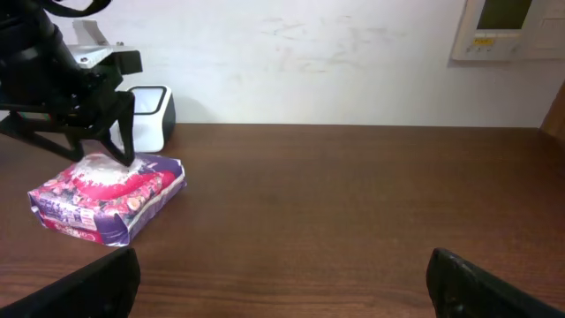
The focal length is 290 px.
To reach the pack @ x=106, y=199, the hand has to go left.
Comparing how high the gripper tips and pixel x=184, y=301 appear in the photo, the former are higher.
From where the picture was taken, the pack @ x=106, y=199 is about 30.6 cm away.
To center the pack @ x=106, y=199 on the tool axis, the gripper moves 18.8 cm to the left and 9.6 cm down.
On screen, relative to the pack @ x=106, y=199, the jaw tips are lower.
